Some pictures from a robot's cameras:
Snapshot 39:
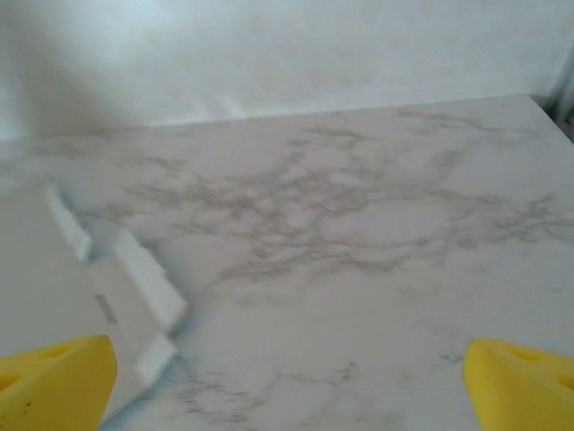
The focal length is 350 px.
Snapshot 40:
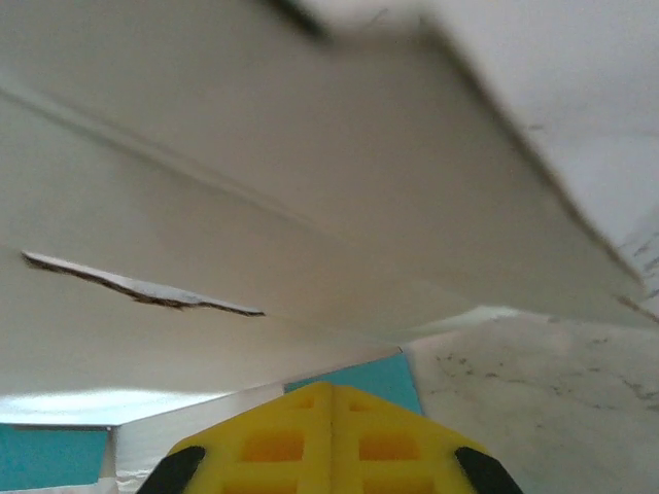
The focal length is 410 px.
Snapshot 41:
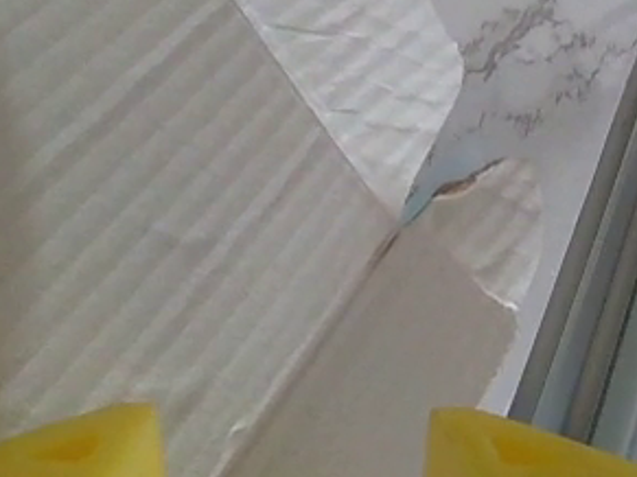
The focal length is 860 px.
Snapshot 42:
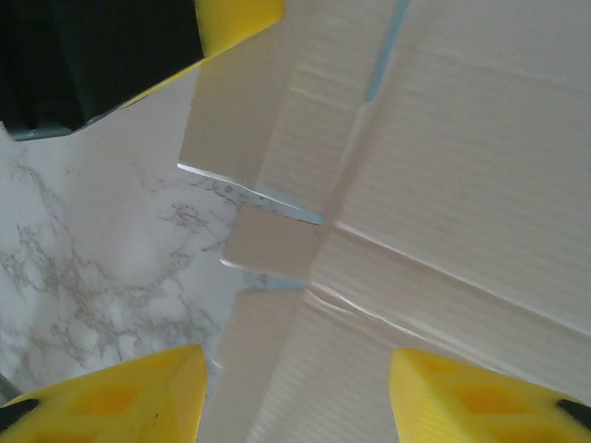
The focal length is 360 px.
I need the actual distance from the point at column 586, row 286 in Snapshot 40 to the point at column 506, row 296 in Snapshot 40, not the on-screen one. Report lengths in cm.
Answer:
The distance is about 1.7 cm.
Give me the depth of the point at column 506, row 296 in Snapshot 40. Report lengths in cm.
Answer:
The camera is 9.4 cm from the point at column 506, row 296 in Snapshot 40.
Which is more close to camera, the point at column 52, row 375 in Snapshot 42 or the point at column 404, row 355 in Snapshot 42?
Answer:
The nearer one is the point at column 404, row 355 in Snapshot 42.
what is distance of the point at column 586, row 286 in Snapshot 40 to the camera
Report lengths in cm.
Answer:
8.4 cm from the camera.
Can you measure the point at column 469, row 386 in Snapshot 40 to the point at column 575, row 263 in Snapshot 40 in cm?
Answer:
My estimate is 3.7 cm.
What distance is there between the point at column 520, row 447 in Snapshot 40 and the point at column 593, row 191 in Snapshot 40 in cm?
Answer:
Roughly 5.8 cm.
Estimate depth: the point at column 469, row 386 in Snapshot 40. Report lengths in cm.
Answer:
Depth: 9.8 cm.
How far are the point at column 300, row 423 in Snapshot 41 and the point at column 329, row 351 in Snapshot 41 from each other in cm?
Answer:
I'd say 1.2 cm.
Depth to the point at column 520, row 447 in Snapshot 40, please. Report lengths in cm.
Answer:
I'd estimate 8.9 cm.
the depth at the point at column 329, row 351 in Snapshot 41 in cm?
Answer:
That's 12.7 cm.
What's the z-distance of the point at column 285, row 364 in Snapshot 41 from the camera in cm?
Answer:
I'd say 12.1 cm.
